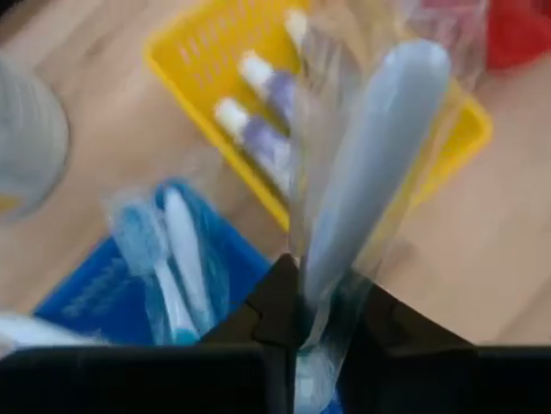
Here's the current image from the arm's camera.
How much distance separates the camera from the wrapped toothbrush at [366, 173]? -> roughly 2.4 inches
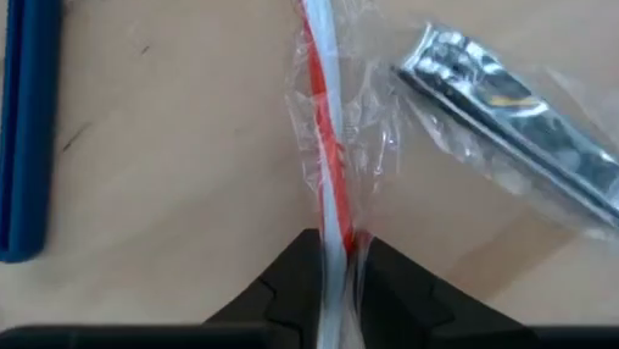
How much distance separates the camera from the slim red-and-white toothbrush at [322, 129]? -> roughly 4.2 inches
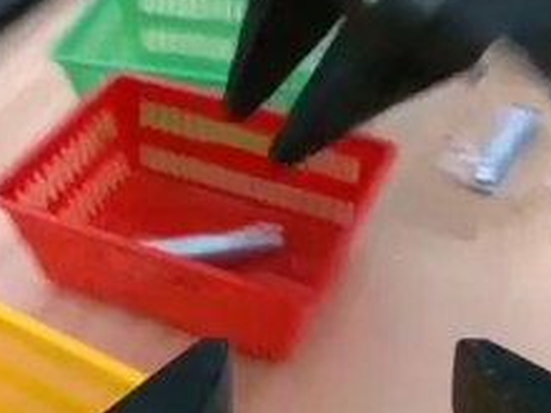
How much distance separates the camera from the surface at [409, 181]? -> roughly 17.7 inches
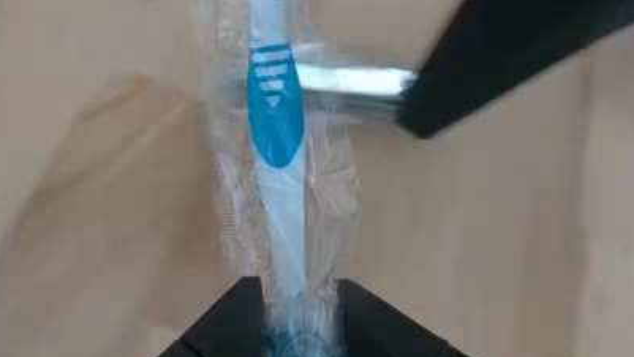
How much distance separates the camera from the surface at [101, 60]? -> roughly 6.9 inches
